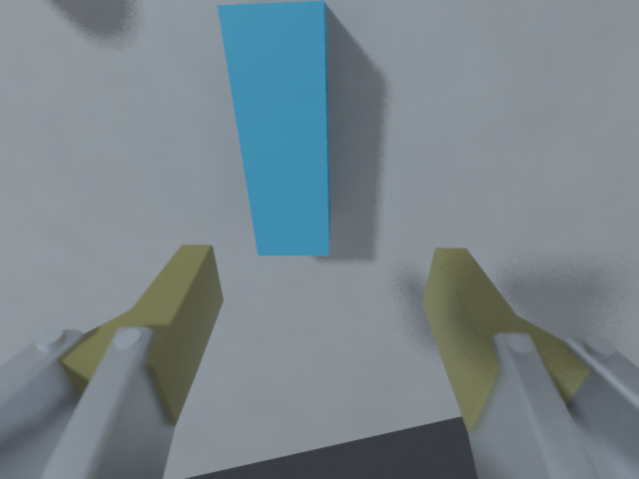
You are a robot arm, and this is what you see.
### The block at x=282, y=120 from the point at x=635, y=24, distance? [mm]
It's about 186 mm.

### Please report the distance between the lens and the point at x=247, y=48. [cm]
About 14.2 cm.

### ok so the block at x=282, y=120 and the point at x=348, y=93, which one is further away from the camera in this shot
It would be the point at x=348, y=93.

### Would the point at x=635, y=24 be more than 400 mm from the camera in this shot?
no

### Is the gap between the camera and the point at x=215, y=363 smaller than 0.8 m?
yes

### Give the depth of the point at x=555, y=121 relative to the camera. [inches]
Looks like 7.8 in.

